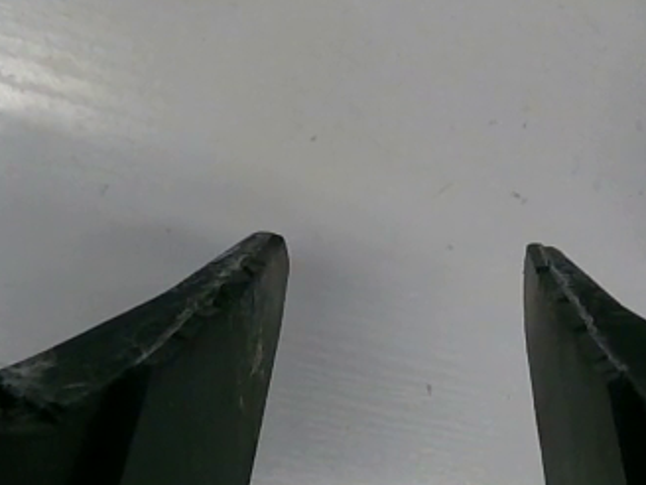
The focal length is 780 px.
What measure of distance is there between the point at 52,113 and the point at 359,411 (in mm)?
136

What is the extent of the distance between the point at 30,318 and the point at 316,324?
0.085 metres

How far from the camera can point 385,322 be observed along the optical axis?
0.270 metres

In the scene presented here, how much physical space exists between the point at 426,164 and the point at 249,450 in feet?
0.520

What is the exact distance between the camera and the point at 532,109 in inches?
11.15

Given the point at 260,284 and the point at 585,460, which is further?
the point at 260,284

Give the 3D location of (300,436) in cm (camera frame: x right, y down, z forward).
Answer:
(-0.7, 6.3, 26.4)

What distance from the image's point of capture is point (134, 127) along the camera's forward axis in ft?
0.767

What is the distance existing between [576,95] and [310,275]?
0.415 feet

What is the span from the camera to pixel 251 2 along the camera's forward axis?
24.1cm

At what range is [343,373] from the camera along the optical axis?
0.875 feet

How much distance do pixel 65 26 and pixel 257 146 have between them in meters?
0.064

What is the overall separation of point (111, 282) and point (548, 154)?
0.162 metres

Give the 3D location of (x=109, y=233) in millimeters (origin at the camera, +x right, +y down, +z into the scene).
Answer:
(-61, -3, 235)

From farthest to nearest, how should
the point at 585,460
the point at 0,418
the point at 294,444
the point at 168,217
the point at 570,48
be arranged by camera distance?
the point at 570,48
the point at 294,444
the point at 168,217
the point at 585,460
the point at 0,418

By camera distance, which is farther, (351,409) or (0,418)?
(351,409)

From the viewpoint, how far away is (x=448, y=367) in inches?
11.08

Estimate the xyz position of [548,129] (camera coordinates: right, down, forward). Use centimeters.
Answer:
(8.6, -4.3, 28.7)

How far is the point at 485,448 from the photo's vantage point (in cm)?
29.1

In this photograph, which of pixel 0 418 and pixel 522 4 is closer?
pixel 0 418

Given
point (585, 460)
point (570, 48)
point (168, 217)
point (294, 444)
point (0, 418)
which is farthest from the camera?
point (570, 48)

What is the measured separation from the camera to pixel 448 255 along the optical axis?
276 millimetres

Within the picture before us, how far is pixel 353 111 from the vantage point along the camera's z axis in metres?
0.257
